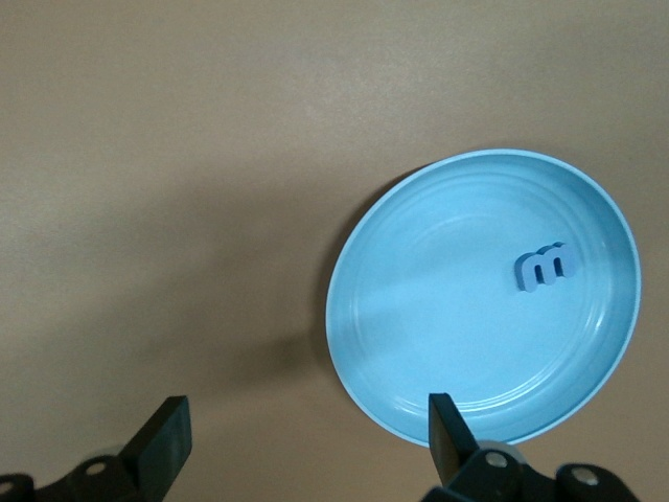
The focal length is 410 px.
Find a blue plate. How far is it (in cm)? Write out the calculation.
Pixel: (480, 293)
Edge pixels: (327, 301), (641, 293)
Apparent size = √((641 - 327)² + (301 - 293)²) = 314 px
Actual size ≈ 19.5 cm
Depth = focal length × actual size / apparent size = 410 × 19.5 / 314 = 25.5 cm
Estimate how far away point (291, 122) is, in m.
0.24
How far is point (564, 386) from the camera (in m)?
0.27
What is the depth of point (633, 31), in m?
0.24
